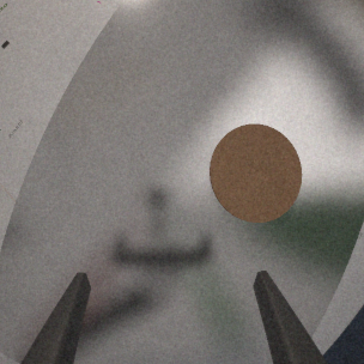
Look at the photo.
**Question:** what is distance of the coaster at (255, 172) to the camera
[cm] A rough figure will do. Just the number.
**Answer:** 22

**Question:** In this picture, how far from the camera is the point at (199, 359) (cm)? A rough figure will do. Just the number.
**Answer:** 21

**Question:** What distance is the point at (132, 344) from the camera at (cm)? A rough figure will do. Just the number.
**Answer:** 21

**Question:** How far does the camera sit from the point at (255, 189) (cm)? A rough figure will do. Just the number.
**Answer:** 22

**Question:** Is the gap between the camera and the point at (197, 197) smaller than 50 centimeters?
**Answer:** yes

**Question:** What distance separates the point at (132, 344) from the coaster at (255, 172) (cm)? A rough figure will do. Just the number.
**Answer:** 19

